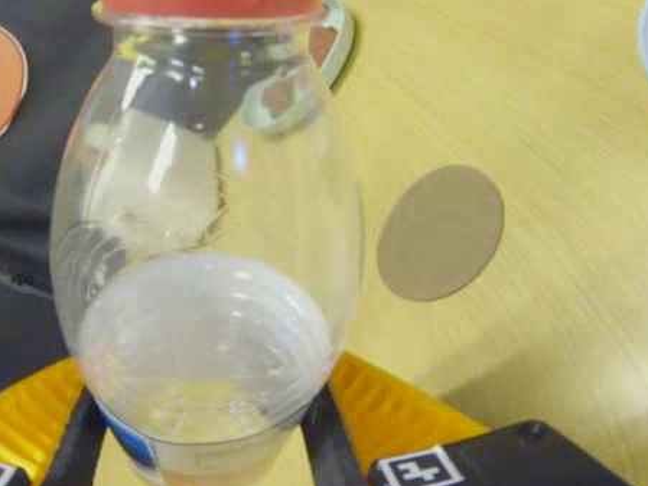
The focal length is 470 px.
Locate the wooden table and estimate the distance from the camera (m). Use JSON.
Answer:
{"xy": [559, 61], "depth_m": 0.256}

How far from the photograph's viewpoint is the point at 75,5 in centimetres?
57.6

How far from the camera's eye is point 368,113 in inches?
15.52

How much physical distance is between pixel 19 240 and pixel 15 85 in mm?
379

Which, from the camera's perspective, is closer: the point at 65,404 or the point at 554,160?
the point at 65,404

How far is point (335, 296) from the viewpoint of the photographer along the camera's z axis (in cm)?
9.1

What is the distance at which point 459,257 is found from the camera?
0.261 m

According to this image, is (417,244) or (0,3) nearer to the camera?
(417,244)

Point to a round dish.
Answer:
(325, 46)

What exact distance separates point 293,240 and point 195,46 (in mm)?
39

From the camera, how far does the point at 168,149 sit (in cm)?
6.6

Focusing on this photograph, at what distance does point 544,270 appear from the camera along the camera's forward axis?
218 millimetres

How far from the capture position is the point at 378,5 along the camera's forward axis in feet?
1.519

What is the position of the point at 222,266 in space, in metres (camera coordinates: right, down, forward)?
(-0.016, 0.005, 0.075)

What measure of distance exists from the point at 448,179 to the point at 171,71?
256mm

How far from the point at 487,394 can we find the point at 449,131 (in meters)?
0.201

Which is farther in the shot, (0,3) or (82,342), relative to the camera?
(0,3)

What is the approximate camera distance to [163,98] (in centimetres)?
6.2

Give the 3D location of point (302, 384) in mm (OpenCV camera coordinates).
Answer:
(-3, 36, 98)

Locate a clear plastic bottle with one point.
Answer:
(204, 205)

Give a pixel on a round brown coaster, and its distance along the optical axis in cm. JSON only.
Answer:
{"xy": [440, 232], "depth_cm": 28.0}
